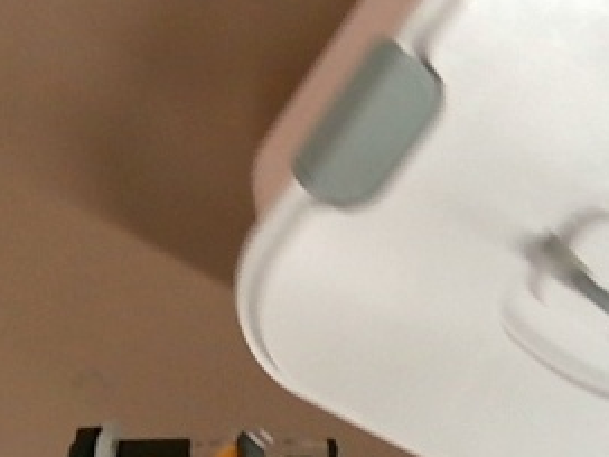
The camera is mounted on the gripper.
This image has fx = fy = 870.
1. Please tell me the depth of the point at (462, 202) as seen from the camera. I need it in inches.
That's 14.3 inches.
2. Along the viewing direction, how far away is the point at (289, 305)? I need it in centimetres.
Depth: 36.8 centimetres.
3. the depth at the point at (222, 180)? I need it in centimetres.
Looks like 50.4 centimetres.
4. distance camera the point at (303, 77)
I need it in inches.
Maybe 19.1 inches.
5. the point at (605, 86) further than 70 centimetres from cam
nope
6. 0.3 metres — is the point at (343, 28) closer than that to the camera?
nope
